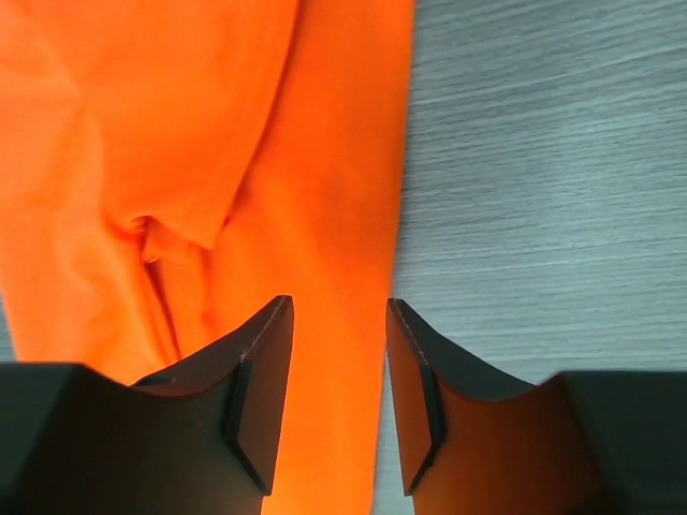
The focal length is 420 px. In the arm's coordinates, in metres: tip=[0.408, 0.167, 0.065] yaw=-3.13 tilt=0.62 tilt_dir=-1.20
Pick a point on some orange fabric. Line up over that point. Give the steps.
Orange fabric: pixel (201, 152)
Where the gripper would land: (362, 270)
Offset right in the picture ≈ -0.068 m
Offset up in the picture ≈ 0.051 m
Picture right, in the arm's axes = (cos(yaw), sin(yaw)) = (cos(-3.13), sin(-3.13)) = (-1.000, -0.012)
Picture up, in the arm's axes = (-sin(yaw), cos(yaw)) = (0.012, -1.000)
Move = offset right × picture right + offset up × picture up = -0.068 × (-1.000, -0.012) + 0.051 × (0.012, -1.000) = (0.069, -0.050) m
New position = tip + move = (0.408, 0.167) + (0.069, -0.050) = (0.477, 0.117) m
Length of the move = √(0.069² + (-0.050)²) = 0.085 m
Lined up before moving (within 0.02 m)? 0.085 ≥ 0.02, so no
